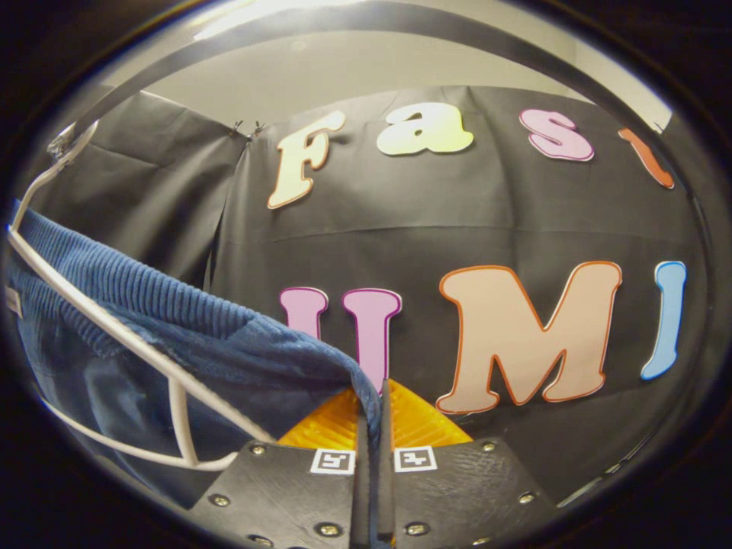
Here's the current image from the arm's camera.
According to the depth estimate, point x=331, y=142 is 61.5 cm from the camera.
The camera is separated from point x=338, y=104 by 68.7 cm.
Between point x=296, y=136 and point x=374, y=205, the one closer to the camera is point x=374, y=205.
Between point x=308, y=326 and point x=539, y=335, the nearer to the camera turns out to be point x=539, y=335.
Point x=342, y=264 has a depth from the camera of 48.9 cm.
